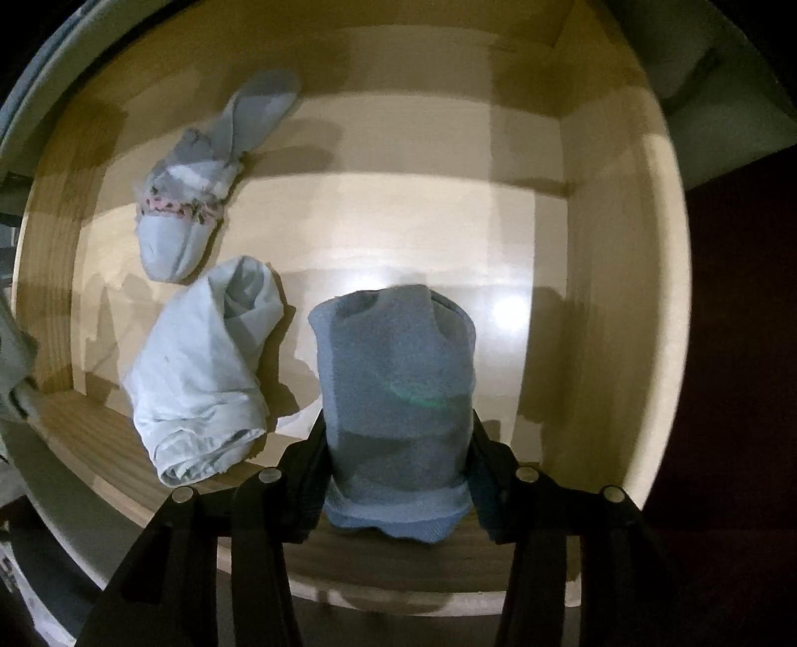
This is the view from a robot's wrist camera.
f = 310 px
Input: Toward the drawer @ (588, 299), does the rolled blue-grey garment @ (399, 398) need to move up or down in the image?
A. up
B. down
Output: A. up
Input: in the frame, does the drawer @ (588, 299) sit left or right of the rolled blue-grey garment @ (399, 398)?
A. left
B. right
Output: B. right
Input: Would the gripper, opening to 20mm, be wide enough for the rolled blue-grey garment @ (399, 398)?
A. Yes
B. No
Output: B. No
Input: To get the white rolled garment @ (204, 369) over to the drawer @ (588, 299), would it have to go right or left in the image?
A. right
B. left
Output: A. right
